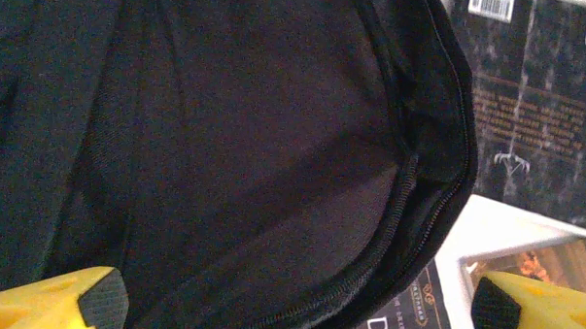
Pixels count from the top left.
The Euclidean distance from the gripper fingertips to the bag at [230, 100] is 17.0 cm.
Aligning the claw with the black book at [537, 49] in the gripper's frame takes 20.9 cm to the right and 0.5 cm up.
The fingertips would draw even with the black book at [537, 49] after a forward move of 26.7 cm.
